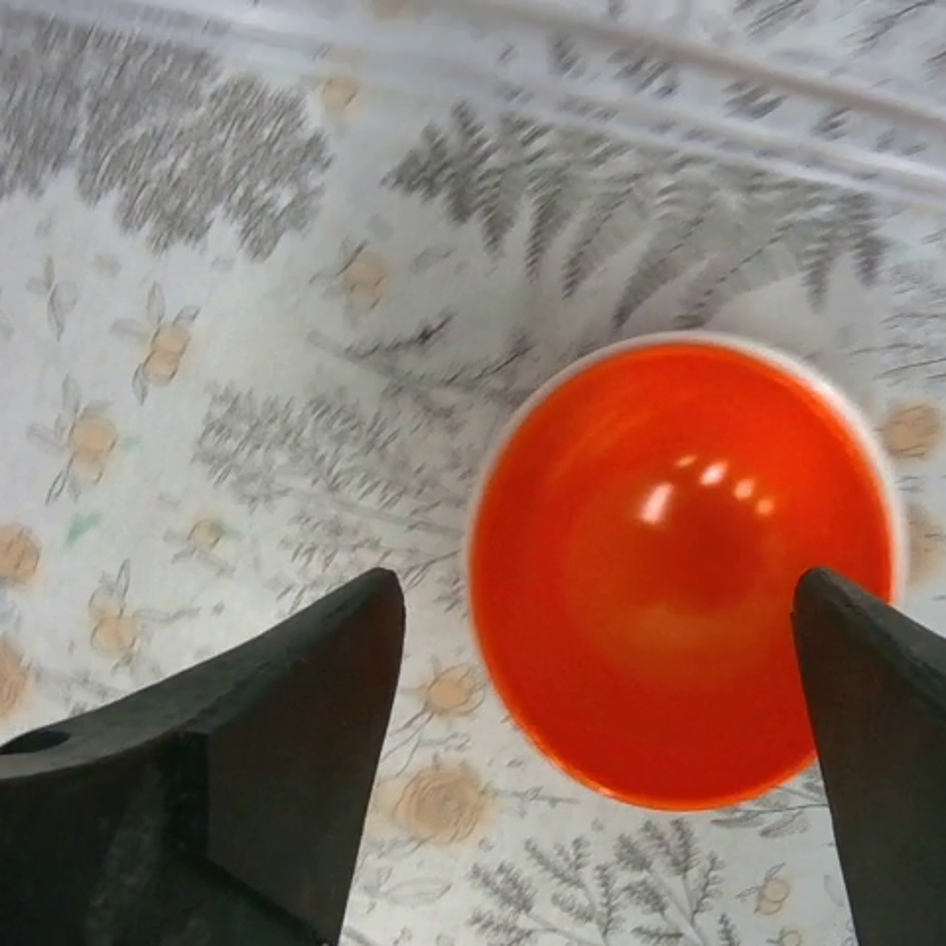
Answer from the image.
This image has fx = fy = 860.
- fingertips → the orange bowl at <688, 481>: 105 mm
